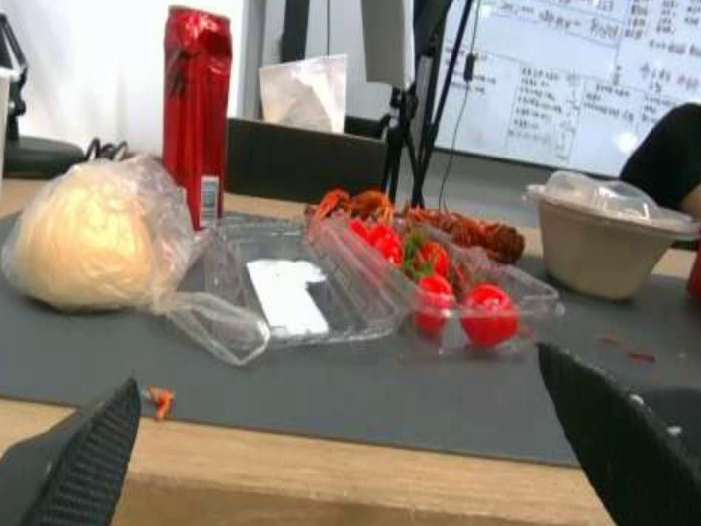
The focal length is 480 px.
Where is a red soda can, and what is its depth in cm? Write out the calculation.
Location: (198, 34)
Opposite edges: (164, 117), (225, 118)
Apparent size = √((225 − 164)² + (118 − 117)²) = 61 px
Real size ≈ 5.1 cm
Distance = focal length × real size ÷ apparent size = 480 × 5.1 ÷ 61 = 40.1 cm
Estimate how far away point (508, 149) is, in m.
2.48
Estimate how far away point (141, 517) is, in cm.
17.3
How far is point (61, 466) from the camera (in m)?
0.08
